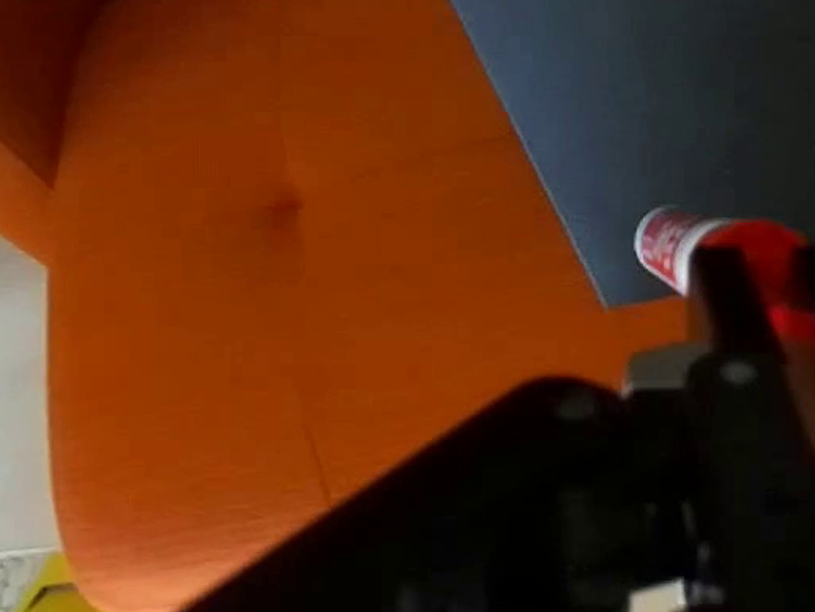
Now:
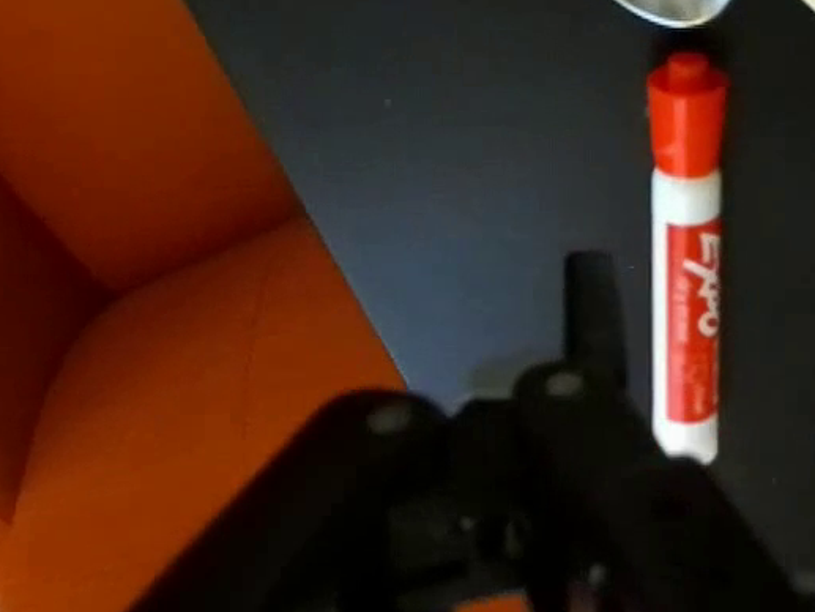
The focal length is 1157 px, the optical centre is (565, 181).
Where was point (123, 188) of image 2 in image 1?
out of view
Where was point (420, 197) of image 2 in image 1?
out of view
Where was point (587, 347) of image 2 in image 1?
on the gripper
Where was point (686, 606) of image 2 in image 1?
on the gripper
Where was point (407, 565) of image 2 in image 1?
on the gripper
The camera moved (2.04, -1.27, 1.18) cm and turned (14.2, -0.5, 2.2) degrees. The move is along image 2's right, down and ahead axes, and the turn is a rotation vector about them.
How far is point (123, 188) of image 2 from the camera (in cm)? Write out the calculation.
Match in image 1: out of view, so can't triangulate
Estimated depth ≈ 79.5 cm
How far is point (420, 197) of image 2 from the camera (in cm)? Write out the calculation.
Match in image 1: out of view, so can't triangulate
Estimated depth ≈ 29.7 cm
